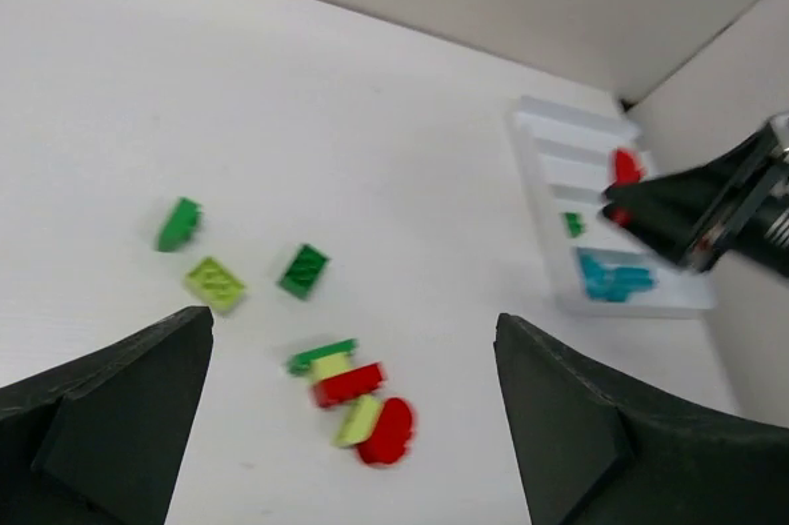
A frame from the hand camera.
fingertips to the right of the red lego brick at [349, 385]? yes
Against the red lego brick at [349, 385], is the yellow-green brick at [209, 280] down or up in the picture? up
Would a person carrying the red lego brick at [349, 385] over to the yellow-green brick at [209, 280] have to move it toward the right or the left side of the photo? left
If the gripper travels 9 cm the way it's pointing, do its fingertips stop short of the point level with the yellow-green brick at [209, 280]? yes
